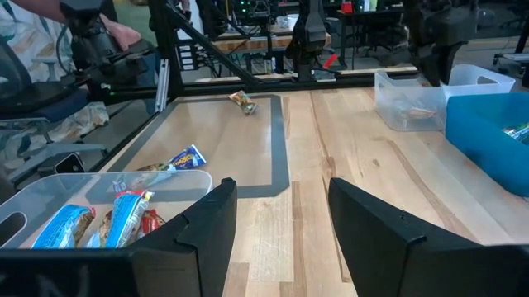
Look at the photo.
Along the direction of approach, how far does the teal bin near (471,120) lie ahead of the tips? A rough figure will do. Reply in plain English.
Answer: Projected onto the approach axis, the distance from the fingertips to the teal bin comes to 11 in.
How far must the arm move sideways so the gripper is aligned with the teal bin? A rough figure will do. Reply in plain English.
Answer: Compared with the fingertips, the teal bin sits off to the side by 11 in to the right.
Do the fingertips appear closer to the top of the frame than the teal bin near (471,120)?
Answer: No.
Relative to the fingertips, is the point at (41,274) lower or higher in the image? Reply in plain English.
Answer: The point at (41,274) is lower in the image.
